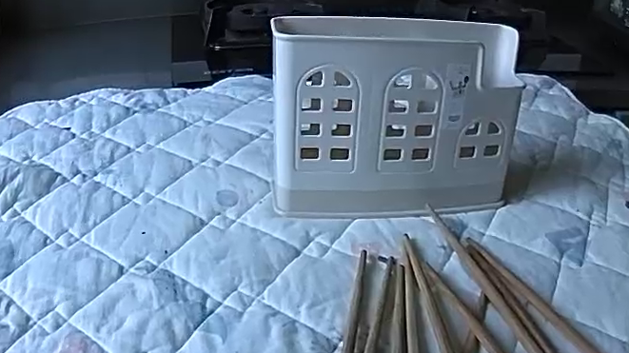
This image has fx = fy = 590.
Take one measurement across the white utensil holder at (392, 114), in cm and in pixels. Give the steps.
Actual size: about 15.7 cm
Opposite edges: (396, 18), (396, 215)
Size in pixels = 215 - 18 = 197 px
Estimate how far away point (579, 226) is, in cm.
46.5
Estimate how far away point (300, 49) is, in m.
0.387
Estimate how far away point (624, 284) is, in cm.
40.0
